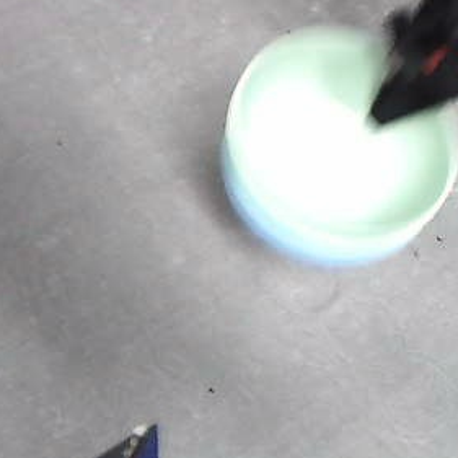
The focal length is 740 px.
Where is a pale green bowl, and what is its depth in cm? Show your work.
Position in the image: (333, 186)
Opposite edges: (248, 69), (416, 233)
Size in pixels = sqrt((416 - 248)^2 + (233 - 69)^2) = 235 px
Physical size: about 15.1 cm
Depth = focal length * physical size / size in pixels = 740 * 15.1 / 235 = 47.5 cm
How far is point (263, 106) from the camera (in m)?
0.489
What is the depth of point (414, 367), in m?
0.535
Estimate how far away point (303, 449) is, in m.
0.500
